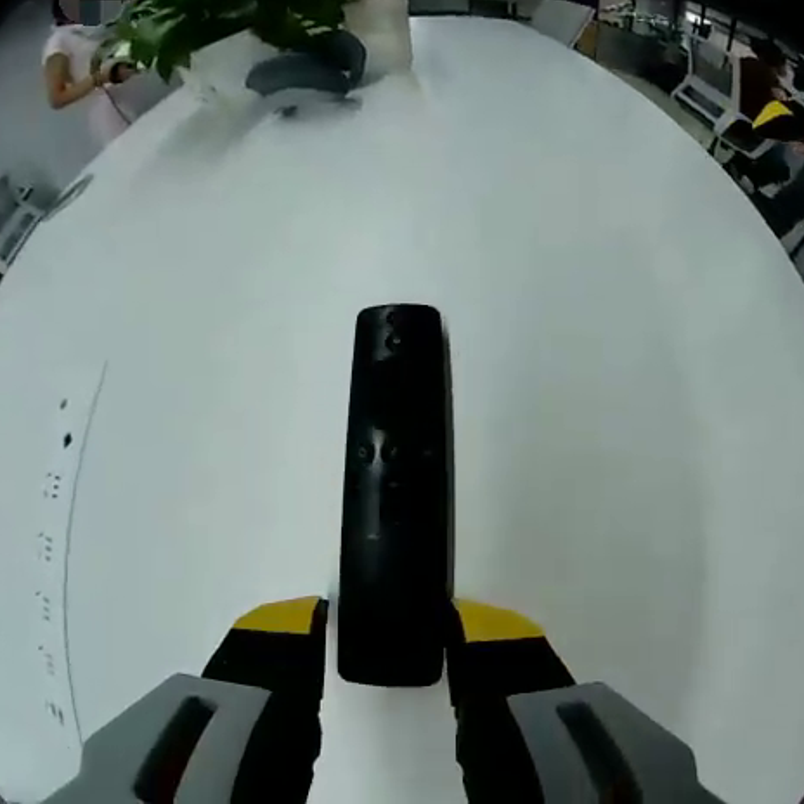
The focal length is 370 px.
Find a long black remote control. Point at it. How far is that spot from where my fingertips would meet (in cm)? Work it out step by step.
Where the fingertips would meet: at (383, 556), depth ≈ 12.4 cm
Long black remote control: at (394, 579), depth ≈ 11.1 cm
Forward = object depth - fingertip depth = 11.1 - 12.4 = -1.3 cm
Right of the fingertips ≈ 0.4 cm
Down from the fingertips ≈ 0.3 cm
Distance = √(forward² + right² + down²) = √((-1.3)² + 0.4² + 0.3²) = 1.4 cm
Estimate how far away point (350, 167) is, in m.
0.23
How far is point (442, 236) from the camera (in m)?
0.19
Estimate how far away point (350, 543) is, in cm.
11.9
